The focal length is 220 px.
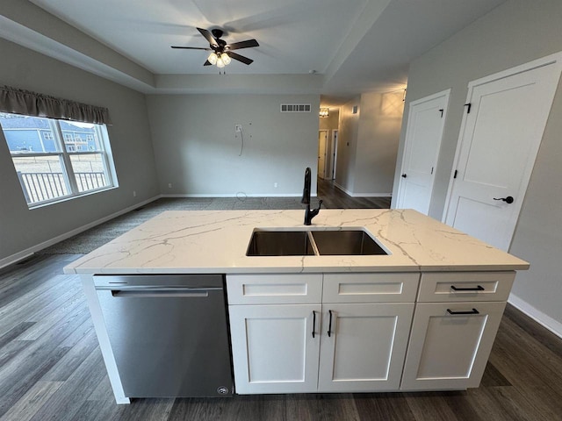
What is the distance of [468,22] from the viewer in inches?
91.0

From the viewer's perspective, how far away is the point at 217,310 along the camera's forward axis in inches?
41.4

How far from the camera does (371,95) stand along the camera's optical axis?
5414 mm

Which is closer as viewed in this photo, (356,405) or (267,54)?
(356,405)

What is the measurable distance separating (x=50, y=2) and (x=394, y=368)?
462 cm

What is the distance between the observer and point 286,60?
418cm

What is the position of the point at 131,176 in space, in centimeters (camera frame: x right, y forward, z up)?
(-342, 500, 77)

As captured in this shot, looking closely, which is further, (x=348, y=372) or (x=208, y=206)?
(x=208, y=206)

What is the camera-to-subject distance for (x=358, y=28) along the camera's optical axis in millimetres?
2730

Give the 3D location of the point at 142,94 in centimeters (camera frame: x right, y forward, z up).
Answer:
(-336, 534, 283)

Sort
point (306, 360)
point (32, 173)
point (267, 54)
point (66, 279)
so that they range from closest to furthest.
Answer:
point (306, 360), point (66, 279), point (32, 173), point (267, 54)

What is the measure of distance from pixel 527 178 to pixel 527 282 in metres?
0.91

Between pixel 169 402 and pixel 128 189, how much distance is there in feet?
15.9

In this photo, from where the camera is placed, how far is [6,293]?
2172mm

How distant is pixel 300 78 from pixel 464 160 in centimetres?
386

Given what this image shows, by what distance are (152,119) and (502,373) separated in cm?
716

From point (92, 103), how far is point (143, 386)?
470 centimetres

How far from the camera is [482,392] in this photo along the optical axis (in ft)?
4.28

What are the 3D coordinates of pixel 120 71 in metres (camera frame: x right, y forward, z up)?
(-2.81, 3.84, 2.44)

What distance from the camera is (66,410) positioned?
122 centimetres

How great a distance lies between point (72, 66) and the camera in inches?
137

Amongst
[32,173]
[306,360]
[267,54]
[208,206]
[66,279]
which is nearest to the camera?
[306,360]

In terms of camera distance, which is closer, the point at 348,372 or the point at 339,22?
the point at 348,372
